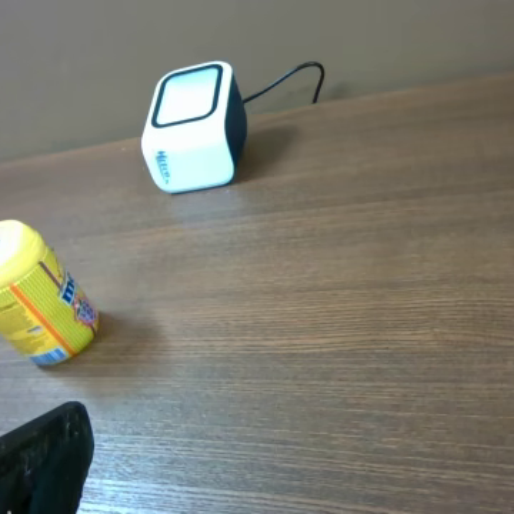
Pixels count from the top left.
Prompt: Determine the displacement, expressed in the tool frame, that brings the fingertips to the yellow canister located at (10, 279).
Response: left by 18.4 centimeters, down by 5.6 centimeters and forward by 17.2 centimeters

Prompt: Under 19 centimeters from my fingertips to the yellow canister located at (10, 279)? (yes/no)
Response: no

